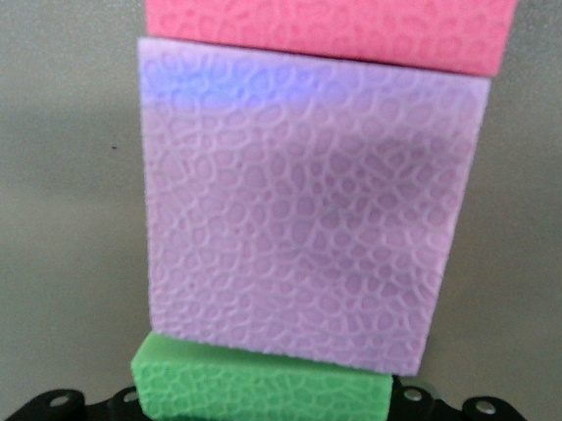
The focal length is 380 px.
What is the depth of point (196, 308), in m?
0.081
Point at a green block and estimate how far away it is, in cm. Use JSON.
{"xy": [260, 391], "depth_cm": 8.9}
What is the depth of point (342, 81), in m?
0.063
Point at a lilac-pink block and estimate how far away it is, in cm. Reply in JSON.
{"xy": [304, 219], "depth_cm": 7.2}
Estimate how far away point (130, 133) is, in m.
0.130
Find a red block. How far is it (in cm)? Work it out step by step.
Pixel: (334, 20)
Endpoints: (147, 30), (509, 30)
Apparent size = 509 - 147 = 362 px
Physical size ≈ 5.8 cm
Distance from the camera = focal length * physical size / apparent size = 380 * 5.8 / 362 = 6.1 cm
